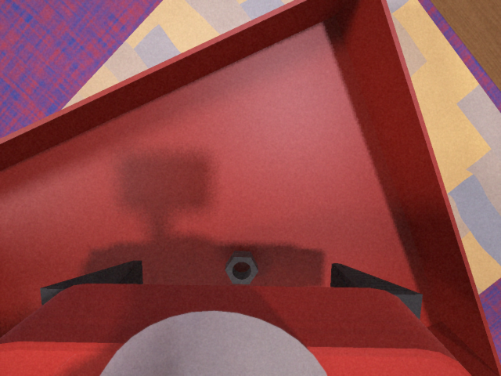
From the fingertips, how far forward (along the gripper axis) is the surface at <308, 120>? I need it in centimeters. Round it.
about 4 centimeters
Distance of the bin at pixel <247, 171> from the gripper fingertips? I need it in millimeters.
about 66 millimeters
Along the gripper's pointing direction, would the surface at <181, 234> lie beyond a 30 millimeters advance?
yes
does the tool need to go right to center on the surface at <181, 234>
no
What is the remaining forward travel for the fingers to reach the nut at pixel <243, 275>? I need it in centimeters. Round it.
about 4 centimeters
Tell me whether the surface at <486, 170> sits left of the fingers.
no
